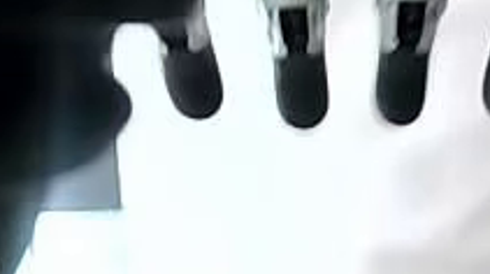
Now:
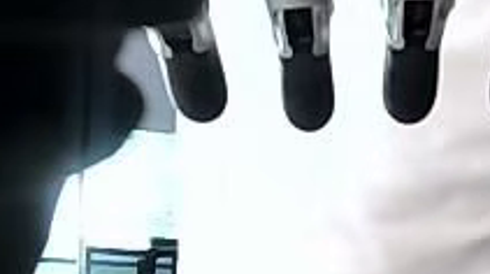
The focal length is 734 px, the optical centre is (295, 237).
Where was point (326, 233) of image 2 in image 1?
out of view
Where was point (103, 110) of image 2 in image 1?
on the gripper
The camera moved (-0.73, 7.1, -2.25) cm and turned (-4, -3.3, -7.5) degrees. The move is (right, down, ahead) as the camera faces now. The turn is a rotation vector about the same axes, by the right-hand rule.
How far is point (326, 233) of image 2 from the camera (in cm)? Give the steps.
Match in image 1: out of view, so can't triangulate
Depth by eye ≈ 46.0 cm
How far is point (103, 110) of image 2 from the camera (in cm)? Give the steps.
Match in image 1: it moves with the camera, so can't triangulate
Depth by eye ≈ 7.4 cm
